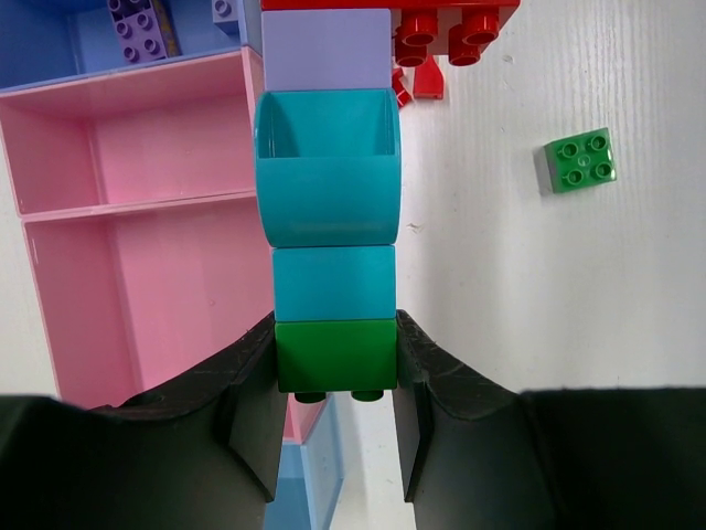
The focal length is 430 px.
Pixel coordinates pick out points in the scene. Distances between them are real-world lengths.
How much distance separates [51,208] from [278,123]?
25.7cm

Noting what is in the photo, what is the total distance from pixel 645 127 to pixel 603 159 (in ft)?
0.133

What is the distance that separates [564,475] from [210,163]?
318 millimetres

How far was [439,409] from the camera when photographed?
0.066m

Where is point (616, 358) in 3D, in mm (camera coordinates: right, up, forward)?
(173, -58, 285)

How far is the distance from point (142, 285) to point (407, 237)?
0.208m

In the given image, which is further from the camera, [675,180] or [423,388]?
[675,180]

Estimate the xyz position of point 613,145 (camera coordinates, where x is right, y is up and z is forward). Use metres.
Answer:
(0.160, 0.078, 0.266)

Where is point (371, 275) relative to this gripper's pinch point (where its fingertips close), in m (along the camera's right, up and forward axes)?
(0.010, 0.015, -0.039)

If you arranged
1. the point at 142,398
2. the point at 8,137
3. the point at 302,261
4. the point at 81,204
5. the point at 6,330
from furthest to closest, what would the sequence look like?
1. the point at 6,330
2. the point at 81,204
3. the point at 8,137
4. the point at 302,261
5. the point at 142,398

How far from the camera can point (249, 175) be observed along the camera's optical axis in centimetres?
30.7

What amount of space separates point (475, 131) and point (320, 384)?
220 millimetres

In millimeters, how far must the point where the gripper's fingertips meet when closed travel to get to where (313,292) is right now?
40

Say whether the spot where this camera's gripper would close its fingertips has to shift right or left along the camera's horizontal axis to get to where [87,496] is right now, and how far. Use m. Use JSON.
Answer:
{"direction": "left", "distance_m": 0.021}

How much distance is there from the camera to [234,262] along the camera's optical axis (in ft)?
1.047

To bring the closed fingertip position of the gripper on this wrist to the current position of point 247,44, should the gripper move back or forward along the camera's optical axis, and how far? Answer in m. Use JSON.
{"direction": "forward", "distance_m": 0.073}

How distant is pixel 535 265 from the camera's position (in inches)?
11.23

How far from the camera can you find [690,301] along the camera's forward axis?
0.894 feet

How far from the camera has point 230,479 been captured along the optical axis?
3.08 inches

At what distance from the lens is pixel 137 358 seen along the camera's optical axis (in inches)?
13.57

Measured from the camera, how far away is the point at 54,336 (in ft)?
0.918

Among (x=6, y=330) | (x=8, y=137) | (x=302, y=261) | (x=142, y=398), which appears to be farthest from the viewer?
(x=6, y=330)

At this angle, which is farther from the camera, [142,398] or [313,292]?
[313,292]

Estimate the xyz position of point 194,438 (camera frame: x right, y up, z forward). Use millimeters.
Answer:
(-23, -24, 62)

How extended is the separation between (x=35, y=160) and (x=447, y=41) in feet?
0.921

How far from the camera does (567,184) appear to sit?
0.256m

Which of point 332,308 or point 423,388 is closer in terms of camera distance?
point 423,388
